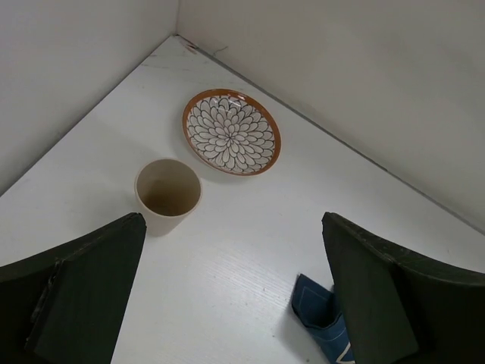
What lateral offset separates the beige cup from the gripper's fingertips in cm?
left 11.6 cm
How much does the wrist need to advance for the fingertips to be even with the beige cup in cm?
approx. 20.4 cm
